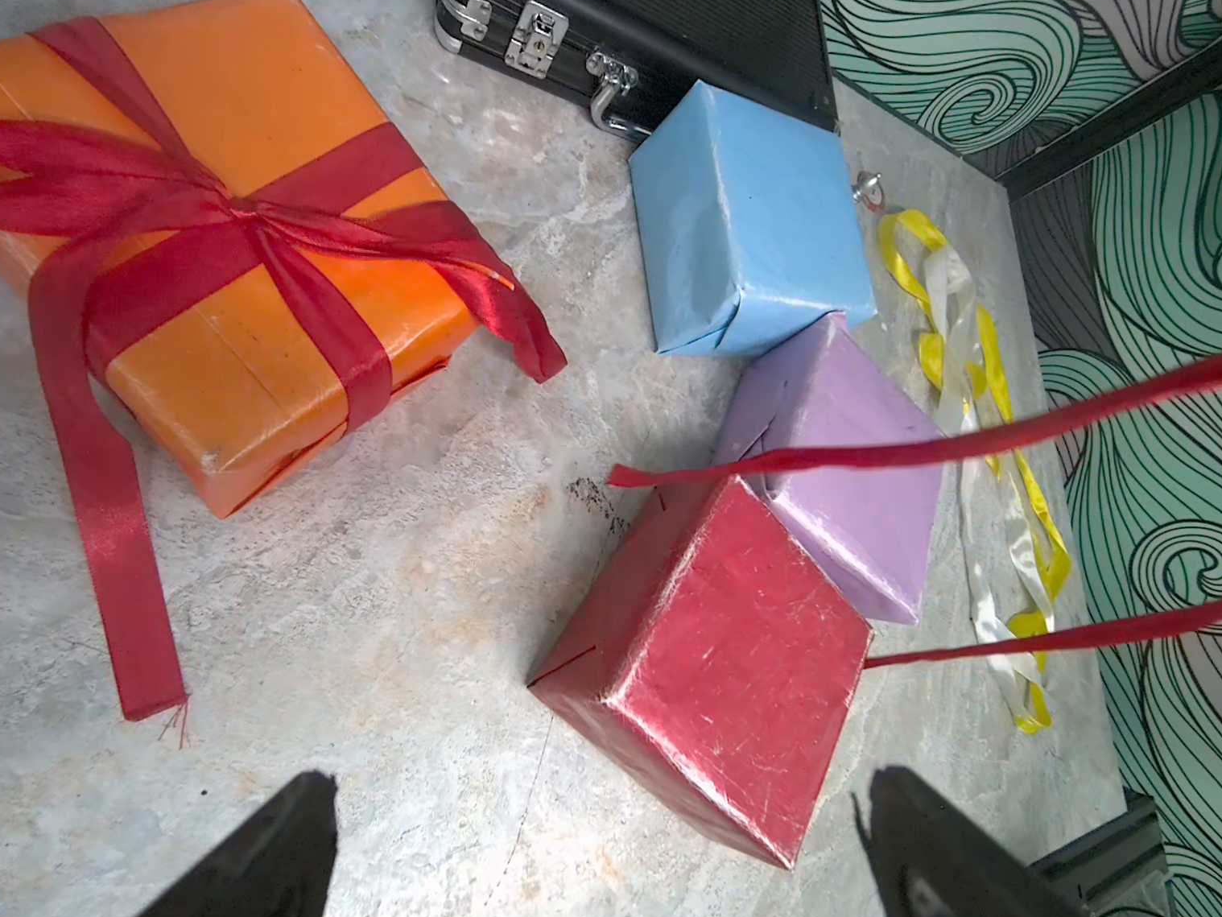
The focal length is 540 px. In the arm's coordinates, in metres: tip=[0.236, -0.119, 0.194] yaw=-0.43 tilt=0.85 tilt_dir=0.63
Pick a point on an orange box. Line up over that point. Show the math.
Orange box: at (228, 384)
Going straight down, the gripper lands at: (407, 686)
Gap right in the picture ≈ -0.077 m
Gap up in the picture ≈ 0.098 m
Picture right, in the arm's axes = (cos(yaw), sin(yaw)) = (cos(-0.43), sin(-0.43)) = (0.909, -0.417)
Picture up, in the arm's axes = (-sin(yaw), cos(yaw)) = (0.417, 0.909)
Move = gap right * picture right + gap up * picture up = -0.077 * (0.909, -0.417) + 0.098 * (0.417, 0.909) = (-0.029, 0.121) m
Target = tip + move = (0.236, -0.119) + (-0.029, 0.121) = (0.207, 0.002) m
Distance to move = sqrt((-0.029)^2 + 0.121^2) = 0.124 m
Already lined up (within 0.02 m)? 0.124 >= 0.02, so no
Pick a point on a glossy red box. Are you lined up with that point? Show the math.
Glossy red box: at (705, 659)
Going straight down, the gripper lands at: (407, 686)
Gap right in the picture ≈ 0.118 m
Gap up in the picture ≈ 0.011 m
Picture right, in the arm's axes = (cos(yaw), sin(yaw)) = (cos(-0.43), sin(-0.43)) = (0.909, -0.417)
Picture up, in the arm's axes = (-sin(yaw), cos(yaw)) = (0.417, 0.909)
Move = gap right * picture right + gap up * picture up = 0.118 * (0.909, -0.417) + 0.011 * (0.417, 0.909) = (0.112, -0.039) m
Target = tip + move = (0.236, -0.119) + (0.112, -0.039) = (0.348, -0.158) m
Distance to move = sqrt(0.112^2 + (-0.039)^2) = 0.119 m
Lined up (within 0.02 m)? 0.119 >= 0.02, so no
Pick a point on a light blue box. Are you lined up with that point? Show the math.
Light blue box: at (743, 186)
Going straight down, the gripper lands at: (407, 686)
Gap right in the picture ≈ 0.156 m
Gap up in the picture ≈ 0.262 m
Picture right, in the arm's axes = (cos(yaw), sin(yaw)) = (cos(-0.43), sin(-0.43)) = (0.909, -0.417)
Picture up, in the arm's axes = (-sin(yaw), cos(yaw)) = (0.417, 0.909)
Move = gap right * picture right + gap up * picture up = 0.156 * (0.909, -0.417) + 0.262 * (0.417, 0.909) = (0.251, 0.173) m
Target = tip + move = (0.236, -0.119) + (0.251, 0.173) = (0.487, 0.054) m
Distance to move = sqrt(0.251^2 + 0.173^2) = 0.305 m
Lined up (within 0.02 m)? 0.305 >= 0.02, so no
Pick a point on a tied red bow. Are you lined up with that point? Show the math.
Tied red bow: at (99, 190)
Going straight down, the gripper lands at: (407, 686)
Gap right in the picture ≈ -0.115 m
Gap up in the picture ≈ 0.145 m
Picture right, in the arm's axes = (cos(yaw), sin(yaw)) = (cos(-0.43), sin(-0.43)) = (0.909, -0.417)
Picture up, in the arm's axes = (-sin(yaw), cos(yaw)) = (0.417, 0.909)
Move = gap right * picture right + gap up * picture up = -0.115 * (0.909, -0.417) + 0.145 * (0.417, 0.909) = (-0.044, 0.180) m
Target = tip + move = (0.236, -0.119) + (-0.044, 0.180) = (0.192, 0.061) m
Distance to move = sqrt((-0.044)^2 + 0.180^2) = 0.185 m
Lined up (within 0.02 m)? 0.185 >= 0.02, so no
